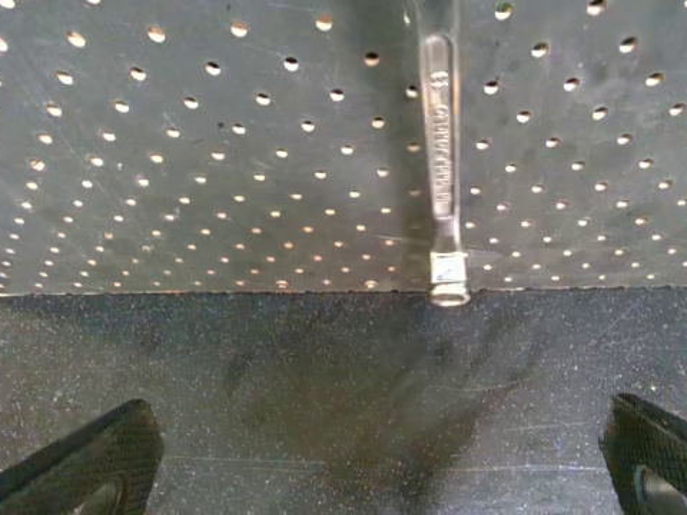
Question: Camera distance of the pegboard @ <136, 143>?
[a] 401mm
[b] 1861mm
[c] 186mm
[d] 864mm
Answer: c

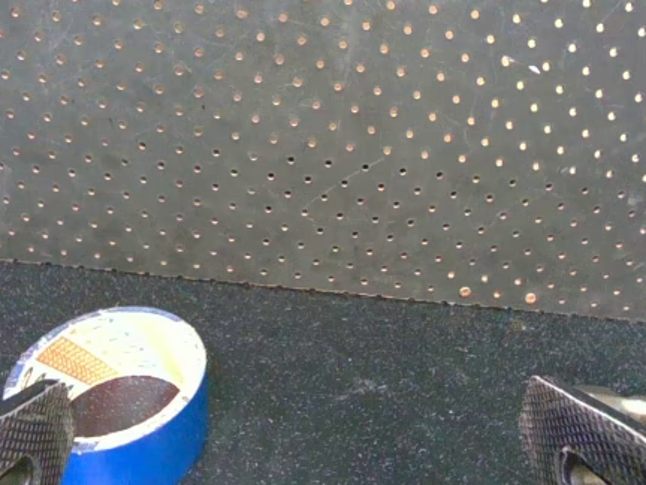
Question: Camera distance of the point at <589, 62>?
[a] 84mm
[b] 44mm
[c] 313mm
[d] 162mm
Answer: c

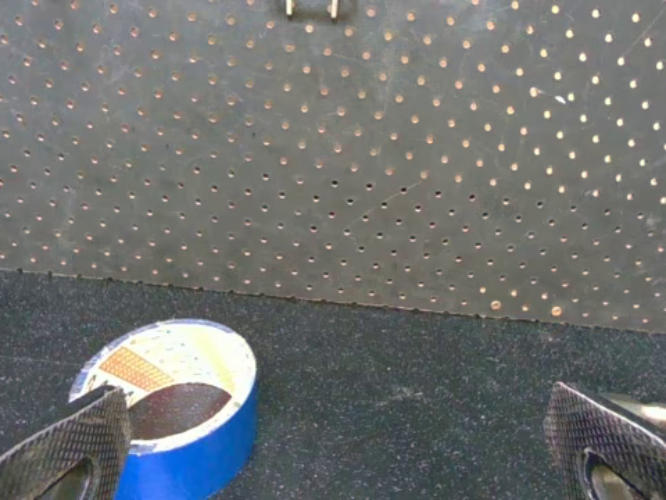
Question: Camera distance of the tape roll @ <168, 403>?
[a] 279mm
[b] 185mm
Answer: a

